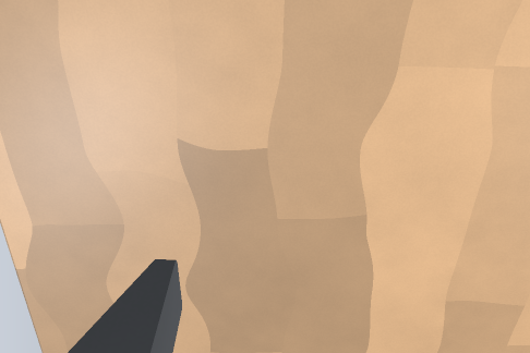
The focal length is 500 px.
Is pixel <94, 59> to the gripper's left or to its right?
Left.
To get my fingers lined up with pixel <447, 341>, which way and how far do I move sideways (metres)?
0.065 metres right.
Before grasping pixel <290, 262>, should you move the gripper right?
No.
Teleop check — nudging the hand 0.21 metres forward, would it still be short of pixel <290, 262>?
No.
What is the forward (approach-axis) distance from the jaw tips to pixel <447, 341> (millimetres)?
Approximately 105 millimetres.
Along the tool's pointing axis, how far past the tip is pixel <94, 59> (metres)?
Approximately 0.108 metres.
